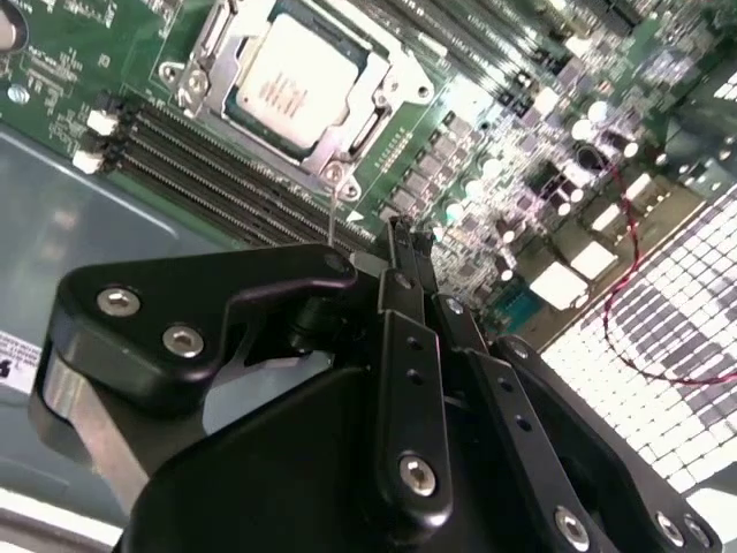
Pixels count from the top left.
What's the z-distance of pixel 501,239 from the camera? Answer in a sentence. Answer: Looking through the camera, pixel 501,239 is about 8.8 in away.
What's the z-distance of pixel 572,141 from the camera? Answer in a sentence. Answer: Looking through the camera, pixel 572,141 is about 8.2 in away.
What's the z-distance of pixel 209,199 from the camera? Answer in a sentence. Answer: Looking through the camera, pixel 209,199 is about 8.7 in away.
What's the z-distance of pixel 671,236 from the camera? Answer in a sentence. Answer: Looking through the camera, pixel 671,236 is about 7.5 in away.
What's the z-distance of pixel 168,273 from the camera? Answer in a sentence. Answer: Looking through the camera, pixel 168,273 is about 3.3 in away.
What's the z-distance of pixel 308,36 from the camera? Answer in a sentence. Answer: Looking through the camera, pixel 308,36 is about 7.1 in away.
